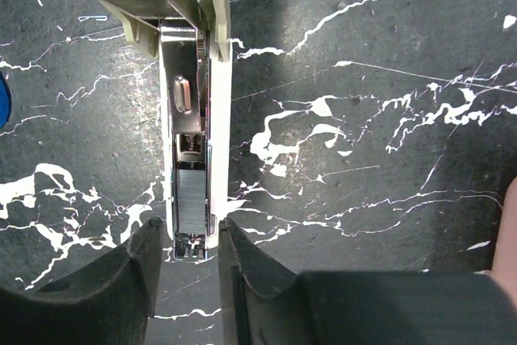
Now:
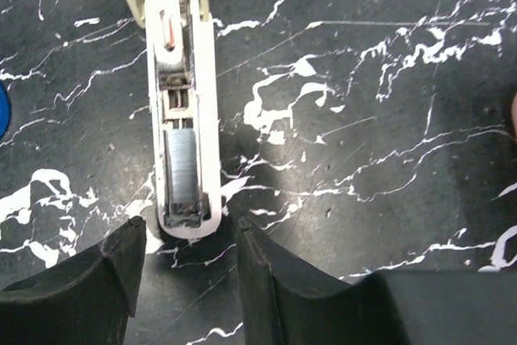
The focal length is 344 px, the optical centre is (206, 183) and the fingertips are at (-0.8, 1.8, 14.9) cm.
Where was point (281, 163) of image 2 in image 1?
[278, 193]
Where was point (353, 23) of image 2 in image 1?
[384, 68]
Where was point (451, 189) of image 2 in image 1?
[427, 238]
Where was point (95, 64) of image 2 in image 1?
[101, 67]
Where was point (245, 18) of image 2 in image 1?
[269, 44]
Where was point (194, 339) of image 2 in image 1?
[179, 314]
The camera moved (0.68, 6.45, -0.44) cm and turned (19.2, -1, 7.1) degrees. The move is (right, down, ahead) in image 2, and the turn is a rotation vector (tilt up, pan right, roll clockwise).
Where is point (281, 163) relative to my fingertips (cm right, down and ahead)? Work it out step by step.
Same point in image 1: (278, 193)
Lens distortion: small
Without the rotation = (278, 193) rotated by (-19.2, 1, -7.1) degrees = (297, 304)
Shift in y = 304 − 163 = 141 px
Pixels from centre = 304 − 183 = 121 px
Depth = (focal length × move down − pixels from centre × move ahead) ÷ shift = (344 × 6.45 − 121 × (-0.44)) ÷ 141 = (2218.8 − (-53.24)) ÷ 141 = 2272.04 ÷ 141 = 16.1 cm
Right of the camera = (x − centre x) × depth ÷ focal length = (281 − 206) × 16.1 ÷ 344 = 3.5 cm
Down from the camera = (y − centre y) × depth ÷ focal length = (163 − 183) × 16.1 ÷ 344 = -0.9 cm
Offset = (right, down, depth) − fingertips = (3.5, -0.9, 16.1) − (-0.8, 1.8, 14.9) = (4.3, -2.7, 1.2) cm
Would closing now pinch that exact spot? no
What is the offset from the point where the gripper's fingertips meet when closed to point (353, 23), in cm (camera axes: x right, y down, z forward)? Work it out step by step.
Same point in image 1: (384, 68)
Lens distortion: small
Without the rotation = (384, 68) rotated by (-19.2, 1, -7.1) degrees = (373, 167)
Shift in y = 167 − 23 = 144 px
Pixels from centre = 167 − 183 = -16 px
Depth = (focal length × move down − pixels from centre × move ahead) ÷ shift = (344 × 6.45 − (-16) × (-0.44)) ÷ 144 = (2218.8 − 7.04) ÷ 144 = 2211.76 ÷ 144 = 15.4 cm
Right of the camera = (x − centre x) × depth ÷ focal length = (353 − 206) × 15.4 ÷ 344 = 6.6 cm
Down from the camera = (y − centre y) × depth ÷ focal length = (23 − 183) × 15.4 ÷ 344 = -7.2 cm
Offset = (right, down, depth) − fingertips = (6.6, -7.2, 15.4) − (-0.8, 1.8, 14.9) = (7.4, -9.0, 0.5) cm
Would closing now pinch that exact spot? no
